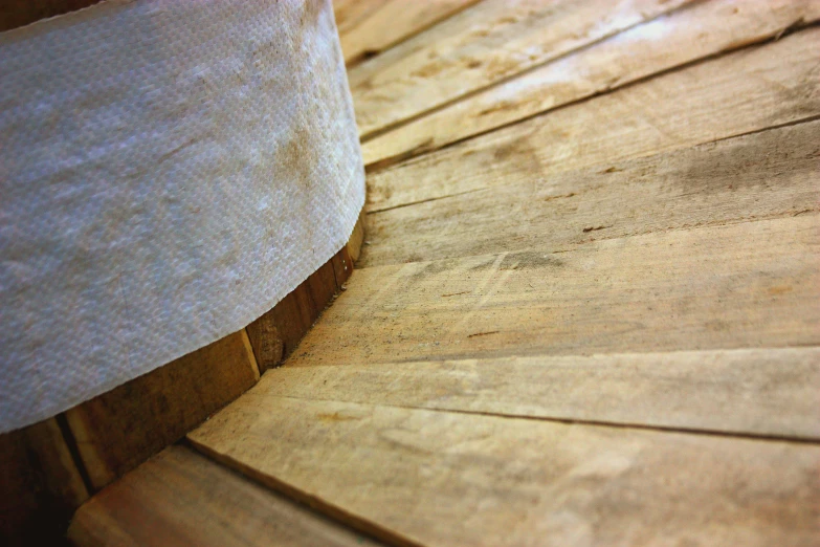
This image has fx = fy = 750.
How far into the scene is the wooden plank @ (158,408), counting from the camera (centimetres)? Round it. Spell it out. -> Thirty-two centimetres
